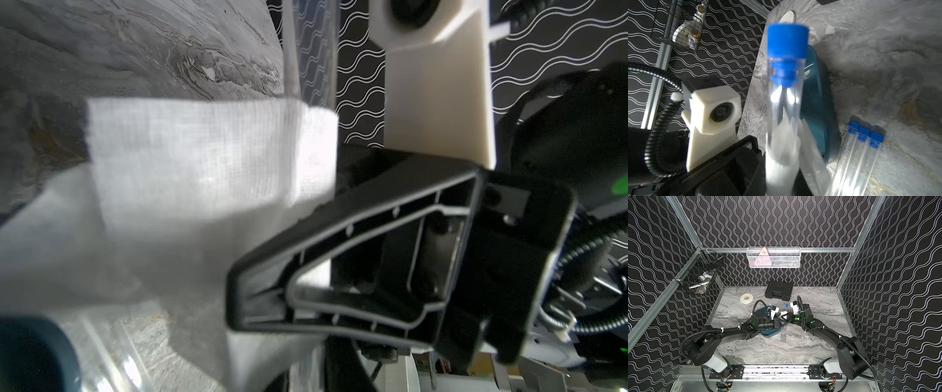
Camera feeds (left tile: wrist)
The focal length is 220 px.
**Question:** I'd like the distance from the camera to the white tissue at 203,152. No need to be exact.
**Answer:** approximately 6 centimetres

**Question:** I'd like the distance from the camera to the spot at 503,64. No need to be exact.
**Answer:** approximately 44 centimetres

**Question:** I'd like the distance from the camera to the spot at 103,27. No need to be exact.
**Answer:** approximately 19 centimetres

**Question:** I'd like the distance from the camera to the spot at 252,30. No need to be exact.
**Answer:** approximately 43 centimetres

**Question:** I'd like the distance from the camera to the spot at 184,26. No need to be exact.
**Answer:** approximately 28 centimetres

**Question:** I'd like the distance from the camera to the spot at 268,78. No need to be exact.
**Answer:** approximately 45 centimetres

